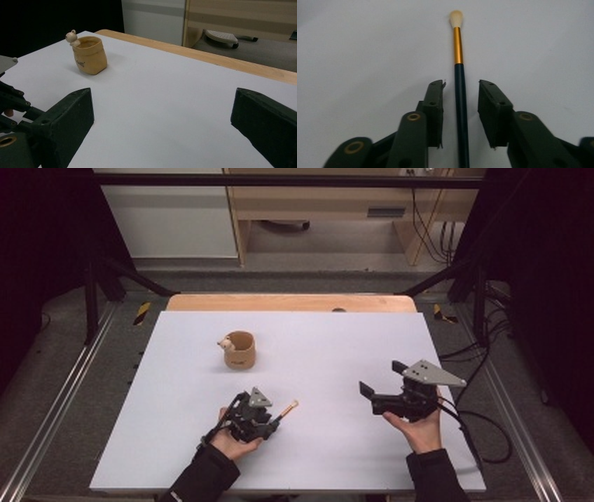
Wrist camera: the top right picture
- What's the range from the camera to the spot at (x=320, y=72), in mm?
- 115 mm.
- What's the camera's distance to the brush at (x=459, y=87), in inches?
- 4.4 in.
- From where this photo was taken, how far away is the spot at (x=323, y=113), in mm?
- 106 mm.
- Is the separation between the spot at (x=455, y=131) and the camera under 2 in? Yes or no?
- No.
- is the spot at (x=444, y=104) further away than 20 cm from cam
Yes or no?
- No.
